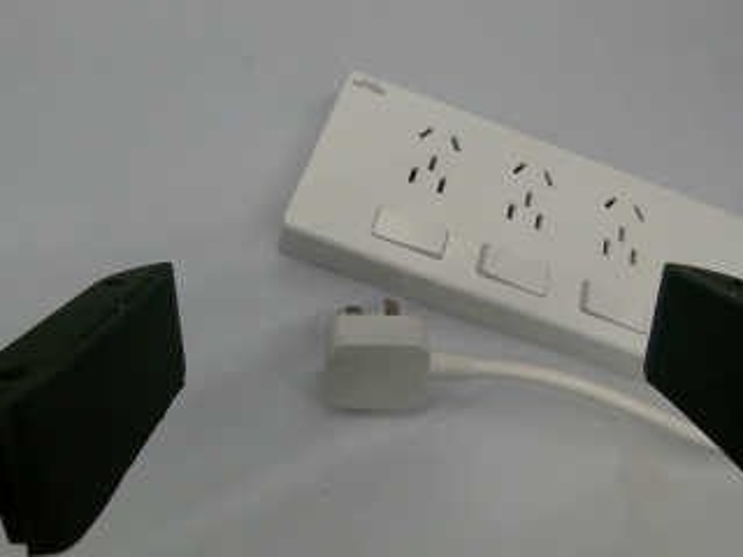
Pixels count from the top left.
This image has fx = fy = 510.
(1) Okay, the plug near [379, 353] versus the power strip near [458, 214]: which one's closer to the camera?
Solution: plug
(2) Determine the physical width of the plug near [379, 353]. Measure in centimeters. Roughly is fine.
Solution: 3
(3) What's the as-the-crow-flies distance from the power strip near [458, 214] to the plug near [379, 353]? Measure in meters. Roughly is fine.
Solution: 0.07
